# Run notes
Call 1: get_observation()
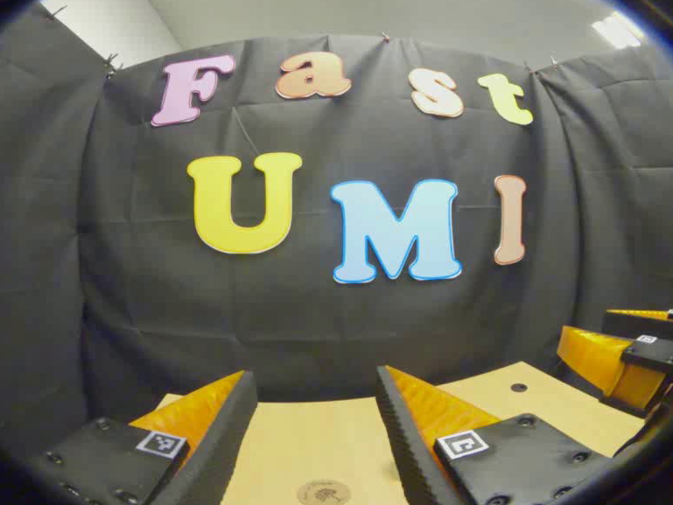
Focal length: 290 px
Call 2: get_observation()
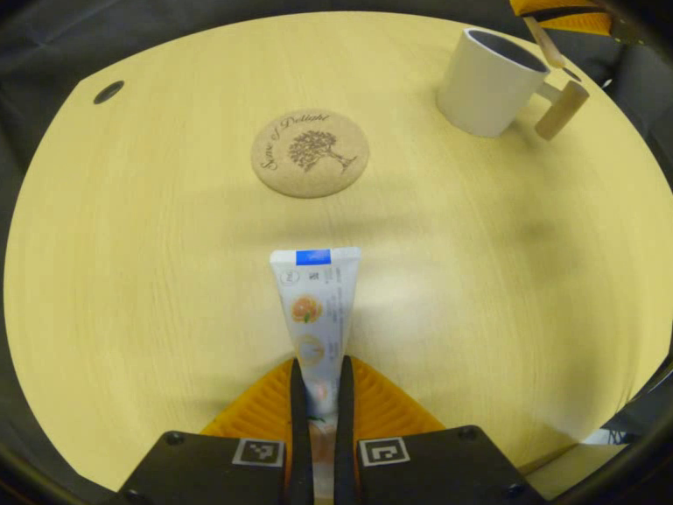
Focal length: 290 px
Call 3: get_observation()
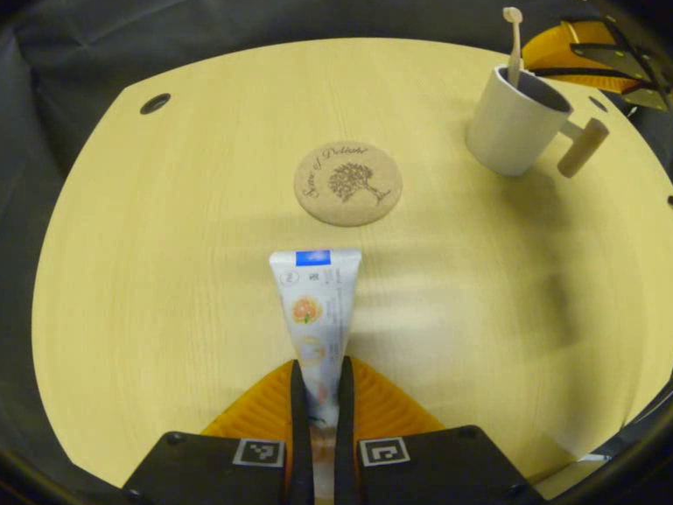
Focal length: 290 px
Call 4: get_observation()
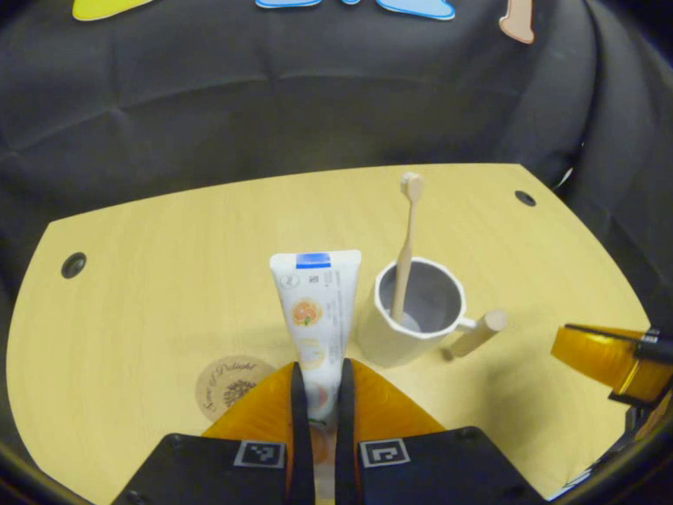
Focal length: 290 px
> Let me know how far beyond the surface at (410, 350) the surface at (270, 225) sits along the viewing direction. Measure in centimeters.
18.8
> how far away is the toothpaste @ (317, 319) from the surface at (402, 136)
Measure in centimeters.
63.0
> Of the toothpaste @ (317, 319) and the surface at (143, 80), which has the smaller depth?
toothpaste @ (317, 319)
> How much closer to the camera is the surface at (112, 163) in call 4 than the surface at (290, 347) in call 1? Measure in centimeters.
37.5
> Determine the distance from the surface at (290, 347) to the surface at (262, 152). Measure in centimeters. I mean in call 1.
71.9
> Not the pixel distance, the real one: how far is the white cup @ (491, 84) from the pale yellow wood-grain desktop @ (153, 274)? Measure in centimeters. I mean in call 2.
28.9
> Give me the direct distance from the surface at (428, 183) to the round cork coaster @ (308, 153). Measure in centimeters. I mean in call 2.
8.9
